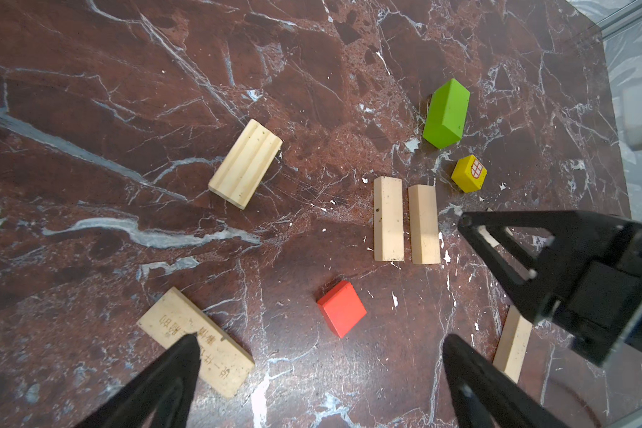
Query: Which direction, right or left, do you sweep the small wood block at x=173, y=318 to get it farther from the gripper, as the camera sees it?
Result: left
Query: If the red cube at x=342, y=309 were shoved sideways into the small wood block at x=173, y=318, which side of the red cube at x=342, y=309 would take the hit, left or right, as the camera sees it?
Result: left
